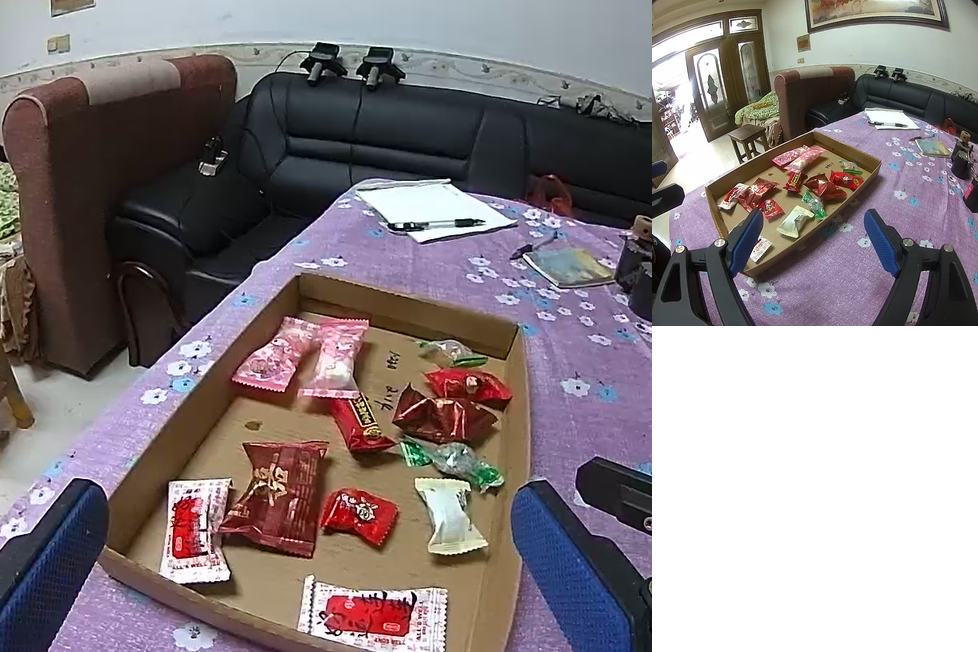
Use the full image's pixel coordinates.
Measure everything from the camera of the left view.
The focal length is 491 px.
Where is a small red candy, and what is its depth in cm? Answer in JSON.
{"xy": [360, 514], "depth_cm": 25.4}
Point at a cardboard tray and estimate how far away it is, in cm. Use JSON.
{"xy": [518, 429], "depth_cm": 30.2}
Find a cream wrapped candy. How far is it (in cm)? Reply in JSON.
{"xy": [450, 517], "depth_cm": 24.8}
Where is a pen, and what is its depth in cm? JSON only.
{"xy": [434, 223], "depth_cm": 64.0}
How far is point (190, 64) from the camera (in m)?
1.494
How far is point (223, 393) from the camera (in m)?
0.336
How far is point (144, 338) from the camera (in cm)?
152.1
